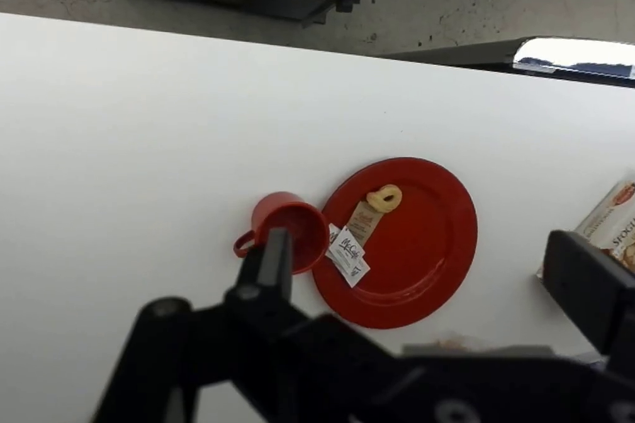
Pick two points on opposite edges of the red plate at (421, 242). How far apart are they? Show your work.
Real size ≈ 25.9 cm
Opposite edges: (382, 328), (411, 158)
Size in pixels = √((411 - 382)² + (328 - 158)²) = 172 px
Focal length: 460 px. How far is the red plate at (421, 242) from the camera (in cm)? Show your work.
Distance from the camera = focal length · real size / size in pixels = 460 · 25.9 / 172 = 69.3 cm
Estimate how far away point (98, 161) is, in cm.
54.7
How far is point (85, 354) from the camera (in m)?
0.593
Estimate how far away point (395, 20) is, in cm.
163.0
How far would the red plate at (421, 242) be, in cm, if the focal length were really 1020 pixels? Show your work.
Distance from the camera = focal length · real size / size in pixels = 1020 · 25.9 / 172 = 153.6 cm
